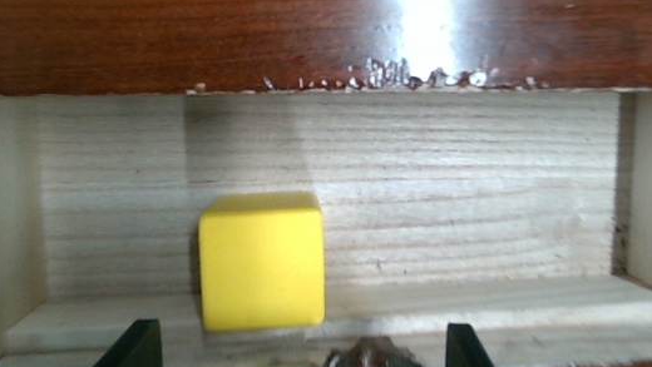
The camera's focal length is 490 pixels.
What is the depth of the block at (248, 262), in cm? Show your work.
Physical size ~ 5.0 cm
Endpoints: (198, 265), (323, 258)
Size in the image = sqrt((323 - 198)**2 + (265 - 258)**2) = 125 px
Depth = focal length * physical size / size in the image = 490 * 5.0 / 125 = 19.6 cm
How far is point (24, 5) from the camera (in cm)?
14.4
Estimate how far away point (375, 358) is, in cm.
19.7
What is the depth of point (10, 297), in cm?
20.3
